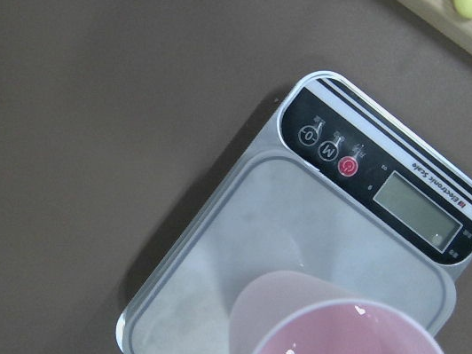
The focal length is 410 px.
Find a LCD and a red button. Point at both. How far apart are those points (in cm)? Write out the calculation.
LCD: pixel (417, 210), depth ≈ 24.2 cm
Red button: pixel (350, 167), depth ≈ 23.8 cm
Difference in the image plane ≈ 4.8 cm
Depth difference = 24.2 - 23.8 = 0.4 cm
Distance = sqrt(difference in the image plane^2 + depth difference^2) = sqrt(4.8^2 + 0.4^2) = 4.8 cm
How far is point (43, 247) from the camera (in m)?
0.255
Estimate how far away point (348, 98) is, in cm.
23.7
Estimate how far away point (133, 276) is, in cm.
25.9
